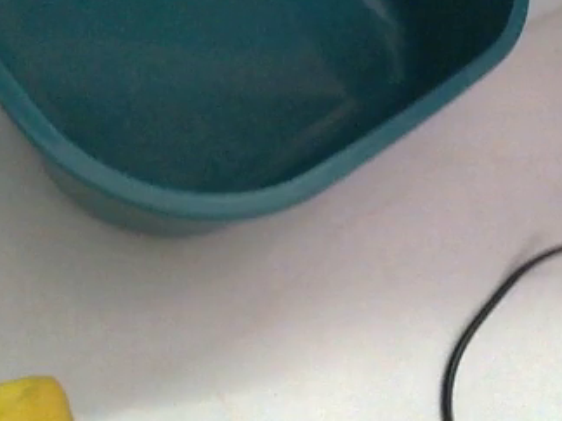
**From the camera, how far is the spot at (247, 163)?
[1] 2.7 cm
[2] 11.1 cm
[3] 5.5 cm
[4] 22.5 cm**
4

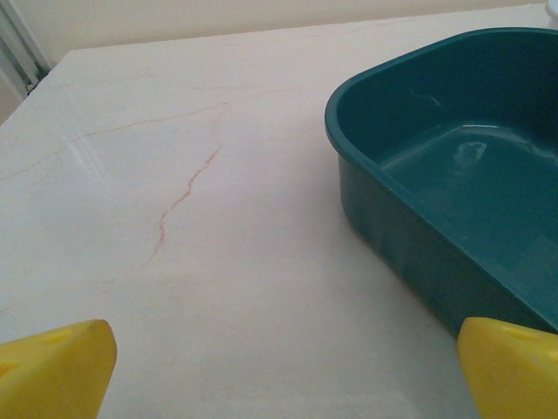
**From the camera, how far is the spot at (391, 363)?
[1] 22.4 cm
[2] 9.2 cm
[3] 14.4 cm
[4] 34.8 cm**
3

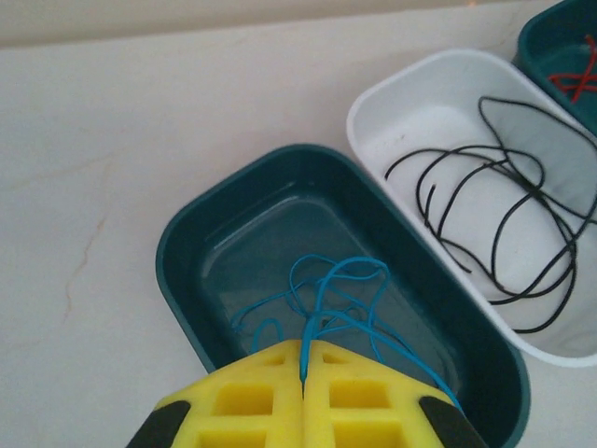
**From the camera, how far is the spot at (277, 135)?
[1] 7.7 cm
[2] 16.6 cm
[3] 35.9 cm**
3

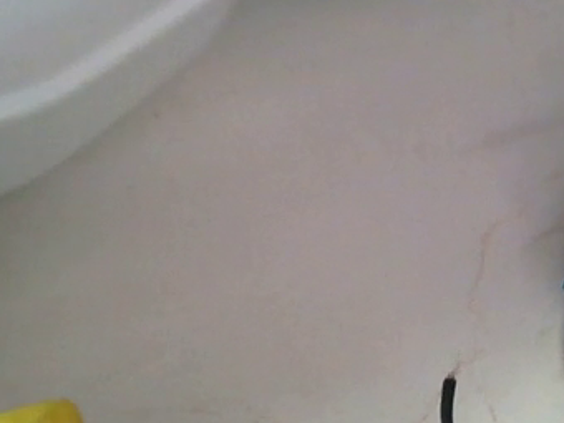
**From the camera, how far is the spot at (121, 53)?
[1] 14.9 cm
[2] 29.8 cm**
1

